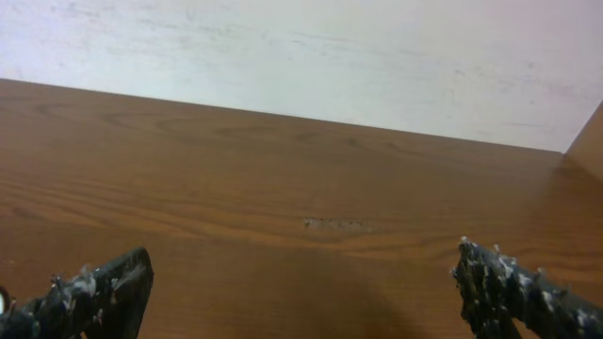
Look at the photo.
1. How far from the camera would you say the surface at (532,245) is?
It's about 358 millimeters away.
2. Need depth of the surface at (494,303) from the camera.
It's about 80 millimeters away.
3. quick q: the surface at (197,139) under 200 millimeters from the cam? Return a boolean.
false
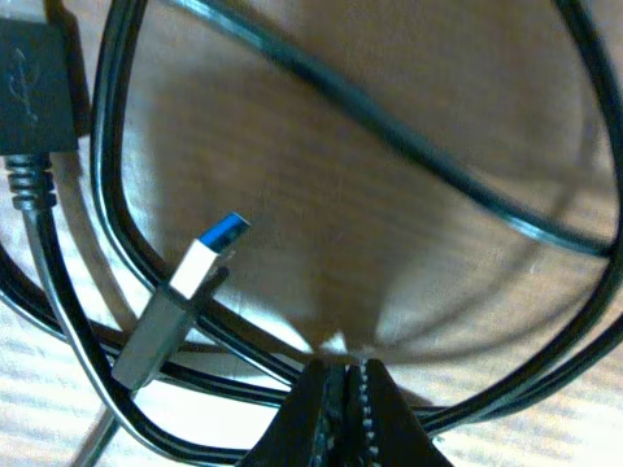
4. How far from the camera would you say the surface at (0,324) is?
It's about 96 millimeters away.
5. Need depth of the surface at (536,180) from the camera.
It's about 92 millimeters away.
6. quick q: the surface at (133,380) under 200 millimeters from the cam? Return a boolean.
true
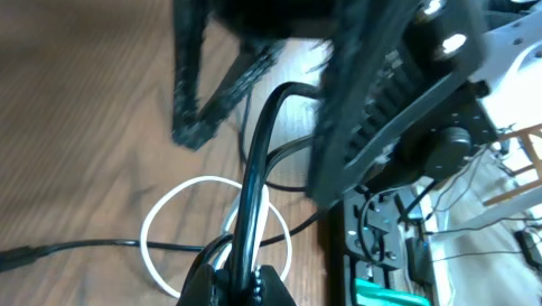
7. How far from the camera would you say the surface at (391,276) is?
It's about 359 millimeters away.
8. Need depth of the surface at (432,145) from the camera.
It's about 304 millimeters away.
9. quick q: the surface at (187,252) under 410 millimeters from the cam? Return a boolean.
true
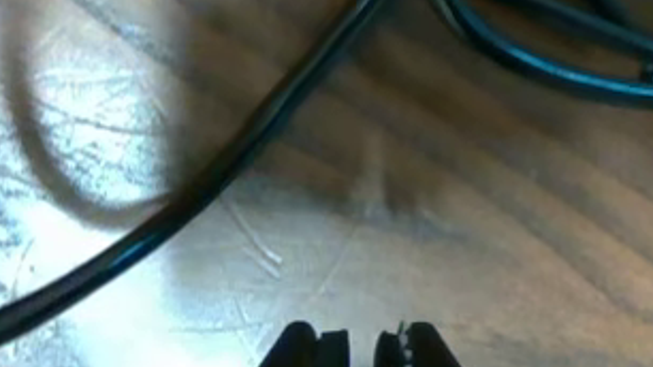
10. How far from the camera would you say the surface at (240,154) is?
It's about 113 millimeters away.
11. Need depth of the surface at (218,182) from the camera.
It's about 114 millimeters away.
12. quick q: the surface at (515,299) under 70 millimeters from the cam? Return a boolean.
false
